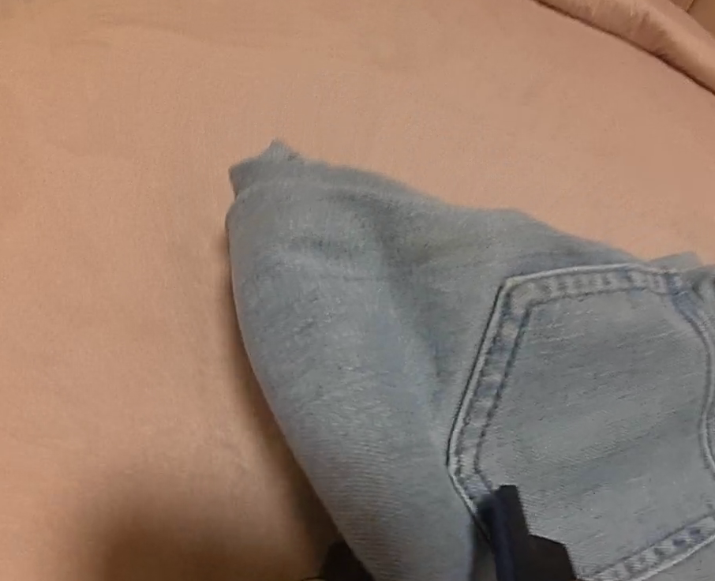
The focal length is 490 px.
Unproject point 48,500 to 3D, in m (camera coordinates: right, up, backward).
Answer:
(-0.090, -0.051, -0.108)

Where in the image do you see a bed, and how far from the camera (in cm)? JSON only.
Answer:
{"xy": [58, 195], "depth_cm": 17.5}

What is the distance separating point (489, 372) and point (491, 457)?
0.074 ft

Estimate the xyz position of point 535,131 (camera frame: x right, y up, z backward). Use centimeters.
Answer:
(11.1, 10.9, -29.7)

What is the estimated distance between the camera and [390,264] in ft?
0.456

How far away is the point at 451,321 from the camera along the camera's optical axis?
131mm

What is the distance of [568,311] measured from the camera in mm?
130

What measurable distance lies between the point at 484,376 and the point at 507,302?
0.023 meters

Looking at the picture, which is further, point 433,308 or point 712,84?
point 712,84

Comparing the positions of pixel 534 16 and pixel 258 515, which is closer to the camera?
pixel 258 515

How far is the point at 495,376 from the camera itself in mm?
123

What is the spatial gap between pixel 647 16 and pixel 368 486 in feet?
2.547

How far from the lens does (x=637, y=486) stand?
0.379 ft

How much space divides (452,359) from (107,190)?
15.4 centimetres

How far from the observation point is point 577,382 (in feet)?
0.409

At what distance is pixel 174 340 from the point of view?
0.147 metres

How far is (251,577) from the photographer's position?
10.8 cm

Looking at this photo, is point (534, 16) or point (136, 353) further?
point (534, 16)
